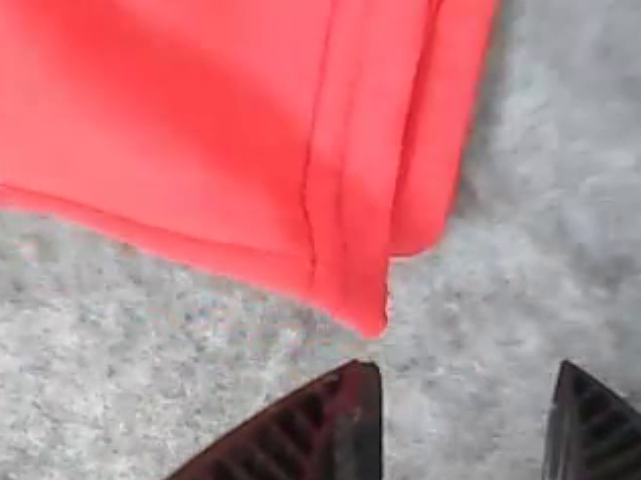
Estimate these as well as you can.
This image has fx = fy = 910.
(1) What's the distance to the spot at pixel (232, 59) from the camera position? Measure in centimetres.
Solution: 18.3 centimetres.
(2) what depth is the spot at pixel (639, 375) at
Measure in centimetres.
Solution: Its depth is about 20.3 centimetres.
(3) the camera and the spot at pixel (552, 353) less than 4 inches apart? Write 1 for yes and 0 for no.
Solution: 0
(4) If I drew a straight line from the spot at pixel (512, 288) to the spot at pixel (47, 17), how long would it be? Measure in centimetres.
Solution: They're about 10.8 centimetres apart.
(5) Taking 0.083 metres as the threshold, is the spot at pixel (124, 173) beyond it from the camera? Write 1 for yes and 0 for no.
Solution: 1
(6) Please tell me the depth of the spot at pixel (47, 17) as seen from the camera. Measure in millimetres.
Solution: About 183 millimetres from the camera.
